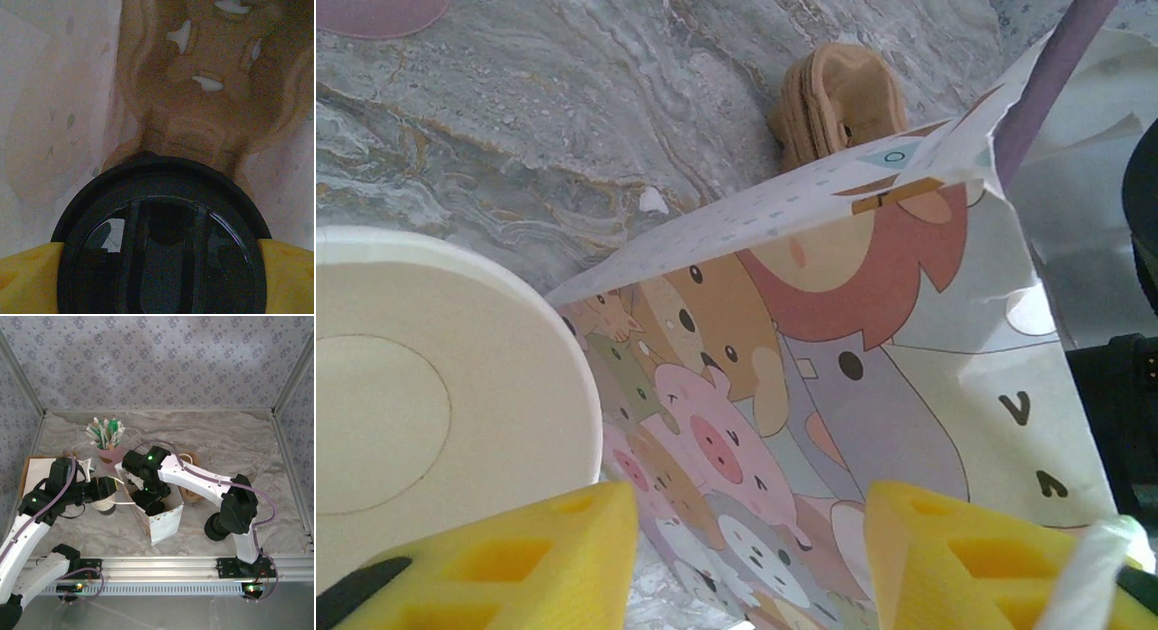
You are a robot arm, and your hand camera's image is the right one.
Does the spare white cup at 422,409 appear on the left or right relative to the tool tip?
Pretty sure it's left.
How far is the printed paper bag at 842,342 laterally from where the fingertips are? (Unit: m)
I'd say 0.021 meters right.
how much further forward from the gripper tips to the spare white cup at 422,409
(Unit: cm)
Approximately 8.6 centimeters.
